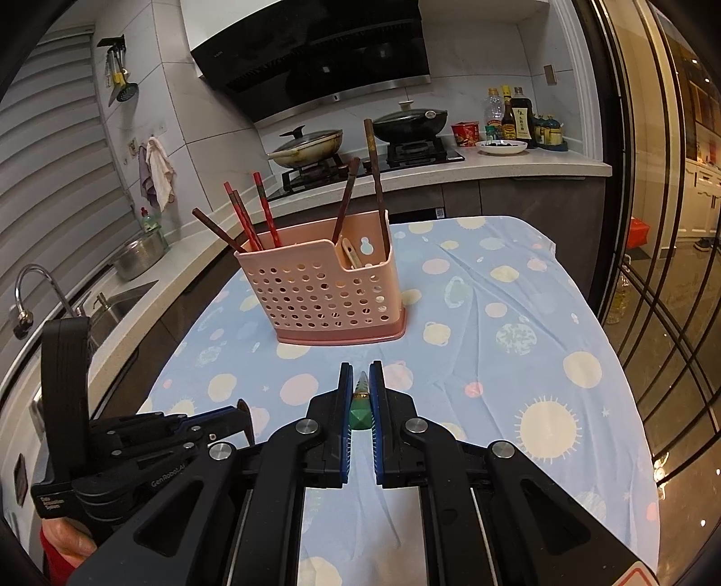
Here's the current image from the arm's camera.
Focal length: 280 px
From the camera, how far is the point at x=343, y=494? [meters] 0.204 meters
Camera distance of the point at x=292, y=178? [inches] 42.3 inches
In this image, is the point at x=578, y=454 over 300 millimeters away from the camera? no
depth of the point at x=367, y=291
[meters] 0.309 meters
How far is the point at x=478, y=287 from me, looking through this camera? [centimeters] 38.0 centimeters
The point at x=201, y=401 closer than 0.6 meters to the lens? yes
